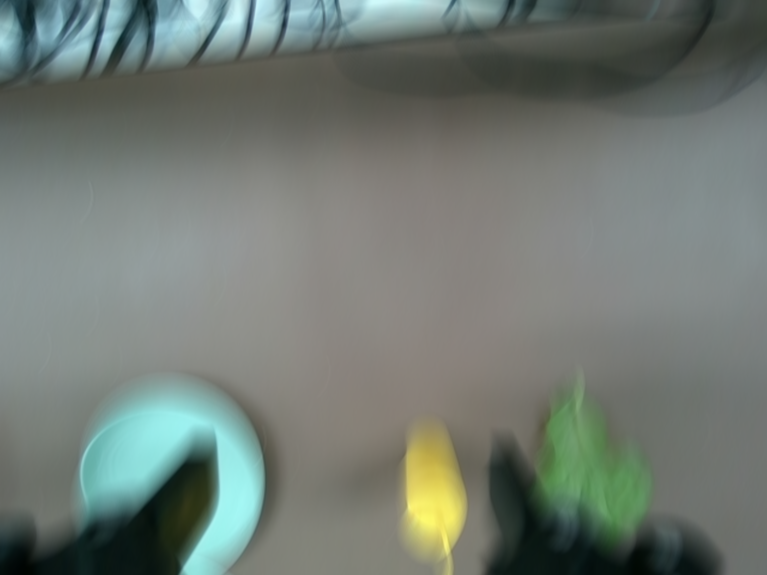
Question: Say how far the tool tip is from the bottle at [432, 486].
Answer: 23.1cm

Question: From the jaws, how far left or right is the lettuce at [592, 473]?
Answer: Right by 23.0cm

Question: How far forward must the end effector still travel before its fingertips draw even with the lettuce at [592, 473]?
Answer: 29.9cm

